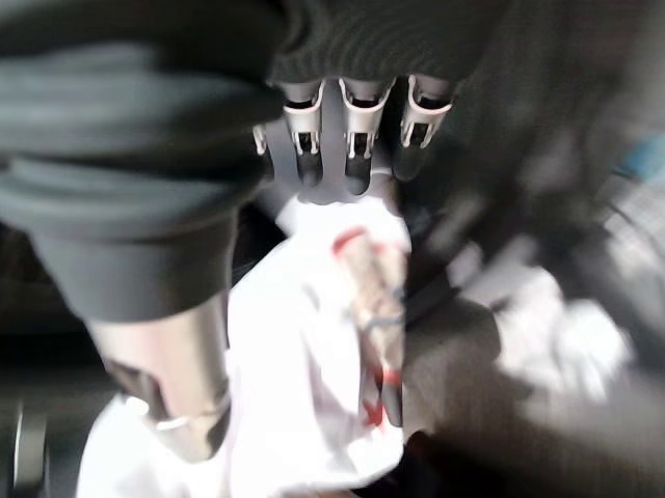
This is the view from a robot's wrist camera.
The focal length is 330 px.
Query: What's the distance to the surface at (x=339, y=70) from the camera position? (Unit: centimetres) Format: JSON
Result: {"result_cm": 6.9}
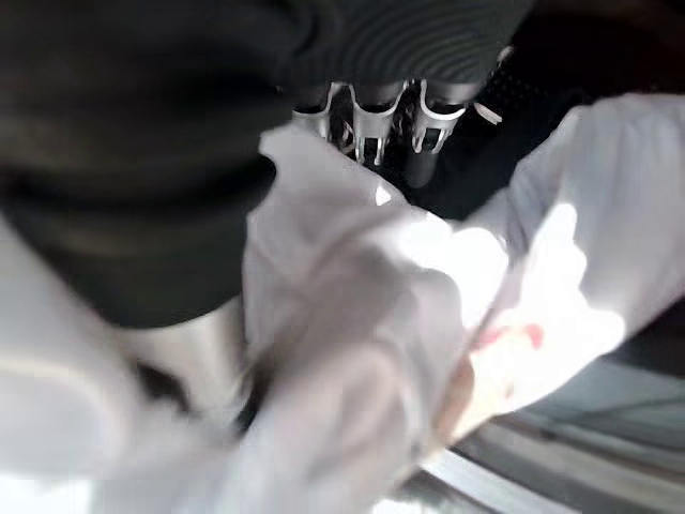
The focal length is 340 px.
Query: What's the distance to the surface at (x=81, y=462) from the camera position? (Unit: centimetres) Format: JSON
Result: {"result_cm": 6.8}
